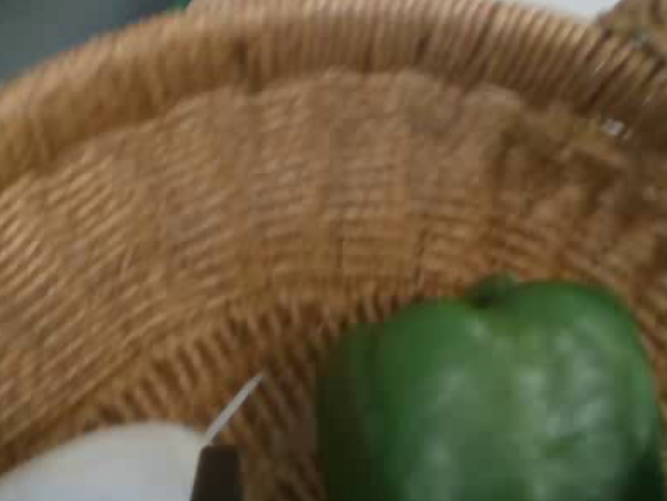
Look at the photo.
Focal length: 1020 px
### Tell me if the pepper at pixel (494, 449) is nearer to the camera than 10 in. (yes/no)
yes

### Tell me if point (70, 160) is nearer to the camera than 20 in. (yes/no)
yes

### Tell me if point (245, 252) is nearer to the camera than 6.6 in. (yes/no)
no

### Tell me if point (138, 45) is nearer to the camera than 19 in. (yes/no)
yes

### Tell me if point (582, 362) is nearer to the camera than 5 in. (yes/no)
no

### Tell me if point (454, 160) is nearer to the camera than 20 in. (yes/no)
yes

